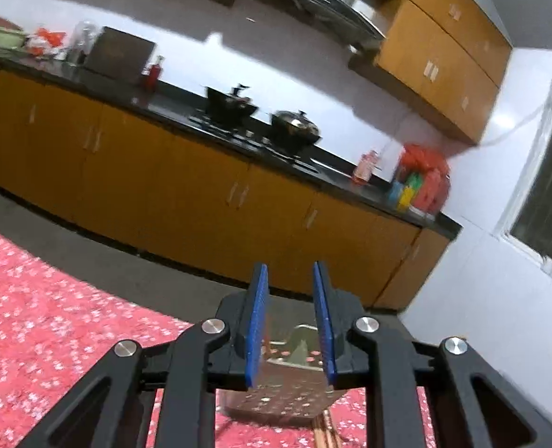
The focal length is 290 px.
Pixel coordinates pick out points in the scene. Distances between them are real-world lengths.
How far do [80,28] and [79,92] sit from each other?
682mm

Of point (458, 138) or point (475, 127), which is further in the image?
point (458, 138)

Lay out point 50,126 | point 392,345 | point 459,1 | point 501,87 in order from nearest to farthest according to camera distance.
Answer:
1. point 392,345
2. point 50,126
3. point 459,1
4. point 501,87

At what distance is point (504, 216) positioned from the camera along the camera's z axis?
1.50 m

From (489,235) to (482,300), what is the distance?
44.0 cm

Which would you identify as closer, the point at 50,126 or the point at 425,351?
the point at 425,351

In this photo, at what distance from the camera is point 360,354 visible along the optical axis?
75 millimetres

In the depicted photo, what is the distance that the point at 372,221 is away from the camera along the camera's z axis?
1612 millimetres

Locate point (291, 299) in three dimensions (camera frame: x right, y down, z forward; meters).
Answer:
(0.094, 0.470, 1.763)

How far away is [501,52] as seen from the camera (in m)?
1.47

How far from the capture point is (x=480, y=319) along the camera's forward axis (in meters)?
1.45

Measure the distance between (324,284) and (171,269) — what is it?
5.056ft

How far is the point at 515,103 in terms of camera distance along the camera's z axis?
1.48 metres

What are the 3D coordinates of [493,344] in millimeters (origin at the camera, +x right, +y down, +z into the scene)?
(1309, 784, 1302)

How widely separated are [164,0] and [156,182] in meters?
1.19

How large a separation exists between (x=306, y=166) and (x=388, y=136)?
87.8 centimetres

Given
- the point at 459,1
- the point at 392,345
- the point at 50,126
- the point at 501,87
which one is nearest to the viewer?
the point at 392,345

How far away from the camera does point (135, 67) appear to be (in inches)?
56.32

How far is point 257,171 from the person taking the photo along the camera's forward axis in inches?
53.17

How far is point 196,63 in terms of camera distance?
154.5 centimetres

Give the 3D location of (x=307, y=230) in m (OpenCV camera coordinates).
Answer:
(0.167, 0.037, 1.548)

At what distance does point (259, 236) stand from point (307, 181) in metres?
0.38
